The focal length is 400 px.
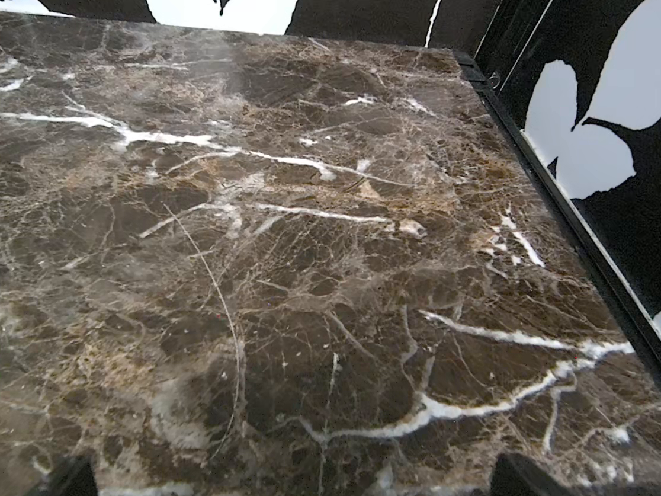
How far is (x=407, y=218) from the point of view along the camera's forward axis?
0.866ft

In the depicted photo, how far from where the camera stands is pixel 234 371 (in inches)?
7.10

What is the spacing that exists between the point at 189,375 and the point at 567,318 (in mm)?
210

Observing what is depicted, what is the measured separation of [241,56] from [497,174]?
225 mm

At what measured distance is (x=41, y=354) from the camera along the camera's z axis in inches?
6.43

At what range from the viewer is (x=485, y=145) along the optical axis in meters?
0.331

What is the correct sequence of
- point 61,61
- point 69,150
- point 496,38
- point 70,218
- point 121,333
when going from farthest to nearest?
point 496,38 > point 61,61 > point 69,150 > point 70,218 > point 121,333

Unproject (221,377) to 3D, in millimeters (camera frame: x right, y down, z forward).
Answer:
(-50, 55, 177)

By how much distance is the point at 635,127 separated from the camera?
35.3 cm

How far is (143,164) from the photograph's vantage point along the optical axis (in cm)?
24.0

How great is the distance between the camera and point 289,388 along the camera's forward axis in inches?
7.16

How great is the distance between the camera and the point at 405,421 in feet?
0.612

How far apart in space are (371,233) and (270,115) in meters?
0.119

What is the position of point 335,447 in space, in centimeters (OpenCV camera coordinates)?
(0.1, 7.9, 17.2)

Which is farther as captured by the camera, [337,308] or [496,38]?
[496,38]

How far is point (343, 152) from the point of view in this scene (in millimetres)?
289

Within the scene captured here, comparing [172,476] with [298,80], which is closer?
[172,476]

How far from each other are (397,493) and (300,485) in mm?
40

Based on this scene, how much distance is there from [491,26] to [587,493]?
395 millimetres

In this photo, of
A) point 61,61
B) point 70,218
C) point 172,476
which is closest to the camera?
point 172,476

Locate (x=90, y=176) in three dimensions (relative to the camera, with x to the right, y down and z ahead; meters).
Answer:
(-0.145, -0.040, 0.225)

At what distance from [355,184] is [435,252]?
6.6 cm

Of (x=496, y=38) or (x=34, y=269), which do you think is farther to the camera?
(x=496, y=38)
